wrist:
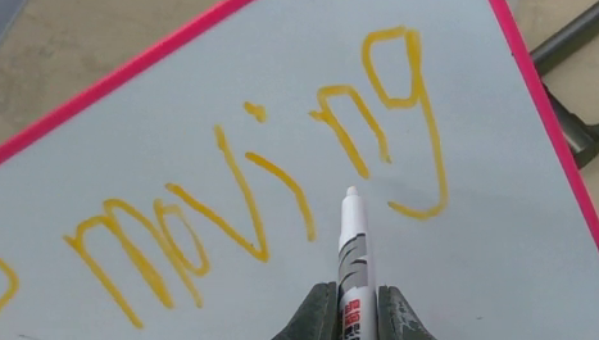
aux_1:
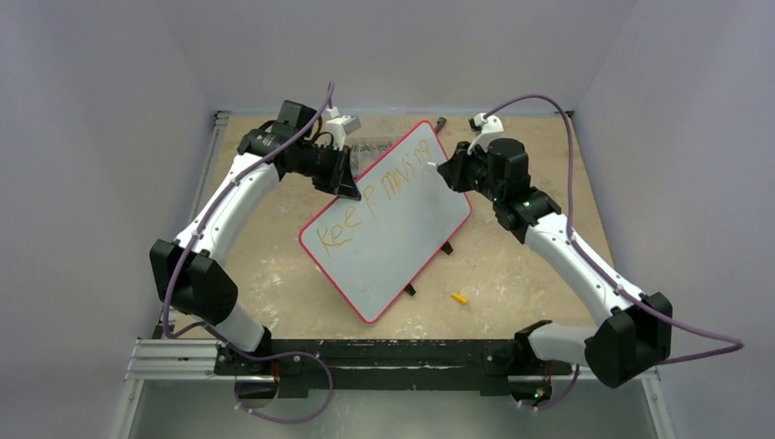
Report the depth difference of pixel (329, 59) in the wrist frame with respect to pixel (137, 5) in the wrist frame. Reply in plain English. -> Estimated -42.5 cm.
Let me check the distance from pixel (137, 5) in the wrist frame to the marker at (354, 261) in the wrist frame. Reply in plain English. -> It comes to 56.5 cm.
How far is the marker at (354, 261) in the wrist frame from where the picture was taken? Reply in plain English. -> Roughly 14.1 cm from the viewpoint.
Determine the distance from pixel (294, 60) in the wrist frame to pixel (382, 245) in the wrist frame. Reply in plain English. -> It's about 8.3 cm.
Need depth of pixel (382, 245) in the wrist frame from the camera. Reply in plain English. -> That's 23.1 cm.
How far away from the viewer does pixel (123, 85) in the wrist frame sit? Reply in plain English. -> Depth: 21.8 cm.
